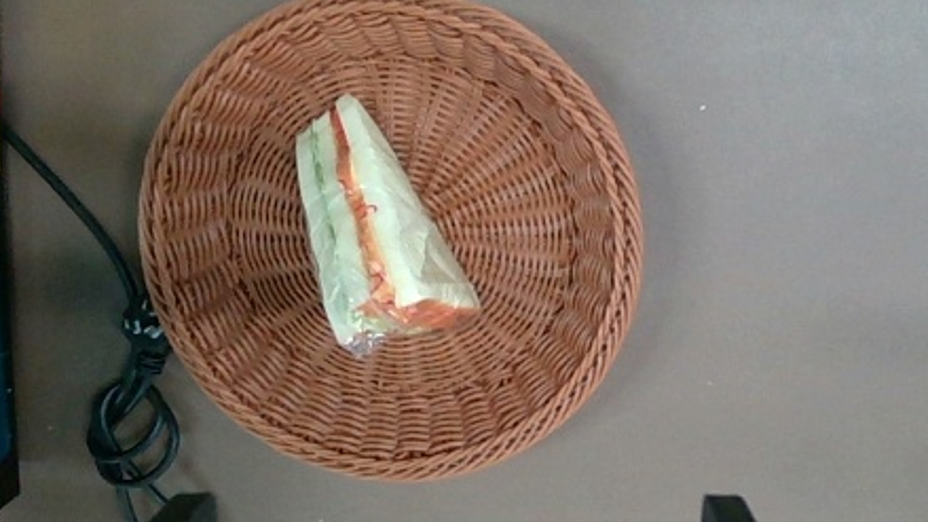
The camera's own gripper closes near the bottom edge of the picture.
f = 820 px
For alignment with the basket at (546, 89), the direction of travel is right.
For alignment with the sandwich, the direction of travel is left.
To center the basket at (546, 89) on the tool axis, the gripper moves 0.9 inches right and 3.5 inches up.
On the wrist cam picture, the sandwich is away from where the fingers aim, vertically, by 0.7 inches up.
